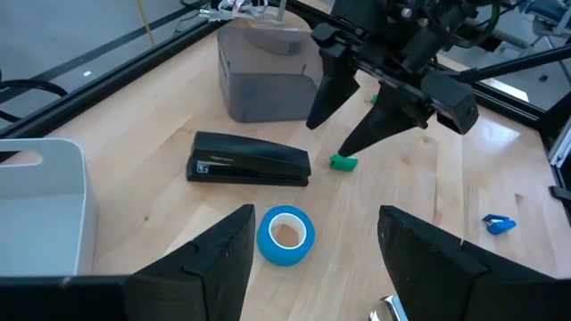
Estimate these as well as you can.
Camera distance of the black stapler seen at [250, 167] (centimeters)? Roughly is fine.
35 cm.

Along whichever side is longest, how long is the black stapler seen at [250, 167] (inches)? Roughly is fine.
6 in.

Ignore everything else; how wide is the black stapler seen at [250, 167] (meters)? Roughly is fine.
0.06 m.

